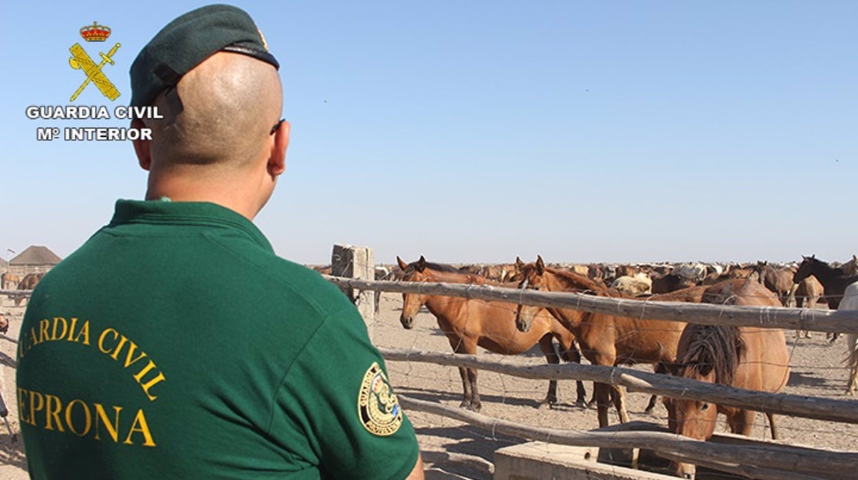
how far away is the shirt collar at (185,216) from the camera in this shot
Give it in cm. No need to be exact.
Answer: I'd estimate 140 centimetres.
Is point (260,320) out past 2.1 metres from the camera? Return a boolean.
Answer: false
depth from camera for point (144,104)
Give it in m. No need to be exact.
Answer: That's 1.46 metres.
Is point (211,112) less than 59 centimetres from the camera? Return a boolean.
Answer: false
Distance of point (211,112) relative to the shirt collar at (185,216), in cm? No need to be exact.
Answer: ~15 centimetres
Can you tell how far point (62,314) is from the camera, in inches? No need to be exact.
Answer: Estimated at 55 inches.
